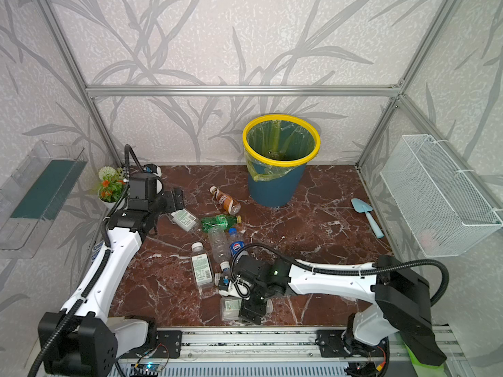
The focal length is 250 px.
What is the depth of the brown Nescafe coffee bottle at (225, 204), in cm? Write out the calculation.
Endpoints: (212, 195), (238, 213)
Physical size: about 13.8 cm
Apparent size = sqrt((238 - 212)^2 + (213 - 195)^2) = 32 px
Distance from the camera = focal length * physical size / apparent size = 250 * 13.8 / 32 = 107.8 cm
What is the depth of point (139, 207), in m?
0.601
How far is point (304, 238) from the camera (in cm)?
99.0
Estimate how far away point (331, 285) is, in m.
0.505
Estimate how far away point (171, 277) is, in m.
0.887
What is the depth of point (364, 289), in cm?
45.7
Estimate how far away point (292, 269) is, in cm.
58.0
